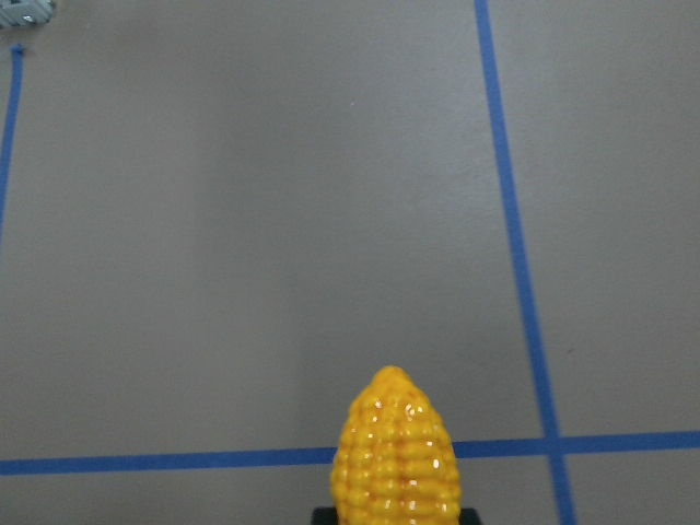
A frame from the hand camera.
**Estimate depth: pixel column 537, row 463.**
about 30.2 centimeters

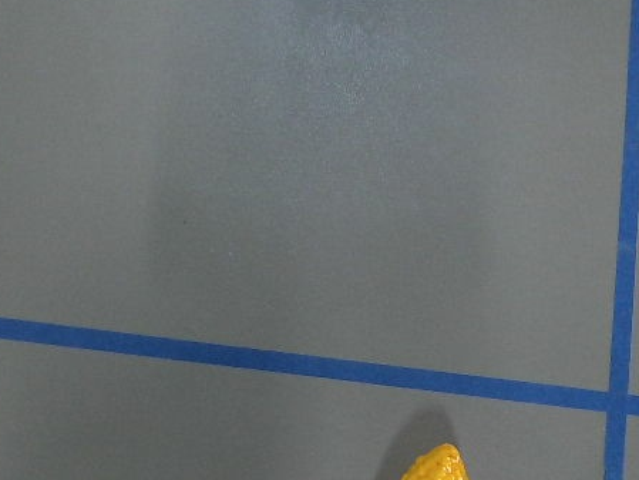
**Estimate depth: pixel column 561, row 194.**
about 34.0 centimeters

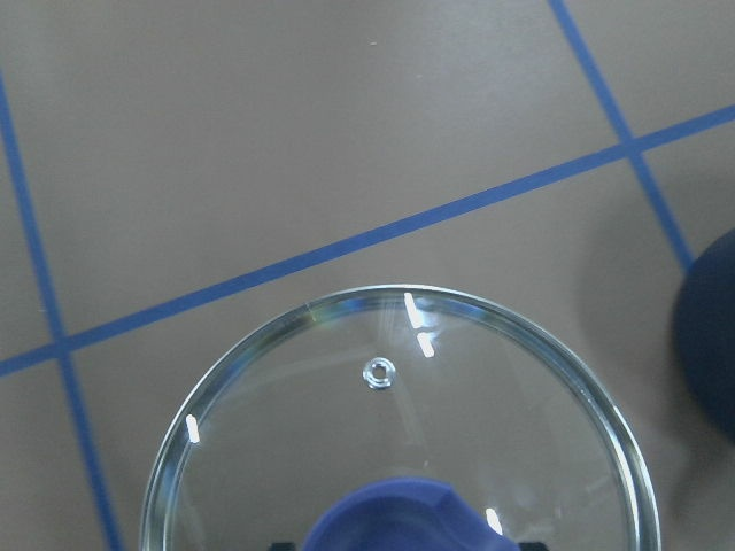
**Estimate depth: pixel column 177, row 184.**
about 37.2 centimeters

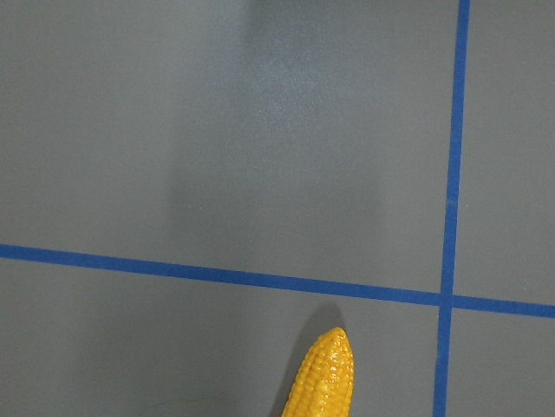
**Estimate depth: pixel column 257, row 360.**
about 30.4 centimeters

